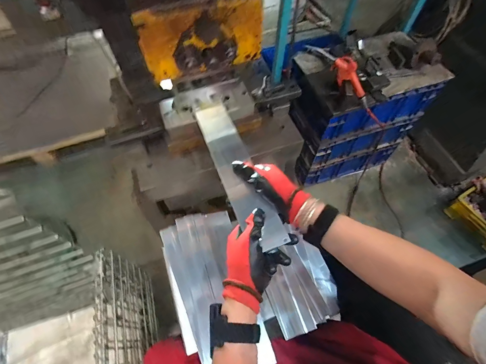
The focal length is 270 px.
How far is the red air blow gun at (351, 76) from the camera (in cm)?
81.3
